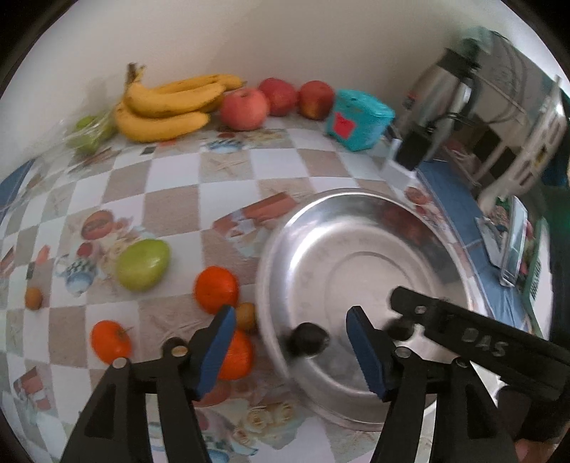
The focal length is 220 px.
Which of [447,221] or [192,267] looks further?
[447,221]

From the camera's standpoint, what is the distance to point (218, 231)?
204 mm

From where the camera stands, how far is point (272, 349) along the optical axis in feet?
0.437

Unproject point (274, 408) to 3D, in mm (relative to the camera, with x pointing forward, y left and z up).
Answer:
(138, 12, -123)

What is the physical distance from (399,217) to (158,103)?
0.360 metres

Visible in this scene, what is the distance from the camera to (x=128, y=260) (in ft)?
0.458

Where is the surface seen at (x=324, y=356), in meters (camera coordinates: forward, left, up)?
(0.167, -0.030, -0.089)

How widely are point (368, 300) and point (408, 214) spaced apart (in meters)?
0.118

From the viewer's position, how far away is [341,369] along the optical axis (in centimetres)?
16.4

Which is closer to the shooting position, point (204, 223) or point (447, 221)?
point (204, 223)

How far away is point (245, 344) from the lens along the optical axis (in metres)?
0.138

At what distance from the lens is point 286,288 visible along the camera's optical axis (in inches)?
7.22

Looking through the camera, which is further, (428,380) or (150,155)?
(150,155)

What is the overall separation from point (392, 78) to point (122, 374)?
0.633 metres

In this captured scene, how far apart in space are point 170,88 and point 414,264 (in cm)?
43.3

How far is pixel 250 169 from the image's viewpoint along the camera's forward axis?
25.2cm

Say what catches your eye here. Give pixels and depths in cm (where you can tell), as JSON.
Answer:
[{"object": "teal box", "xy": [360, 119], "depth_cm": 26.9}, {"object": "steel kettle", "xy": [446, 92]}, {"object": "green mango", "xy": [142, 265], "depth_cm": 14.3}]

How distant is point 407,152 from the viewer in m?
0.262
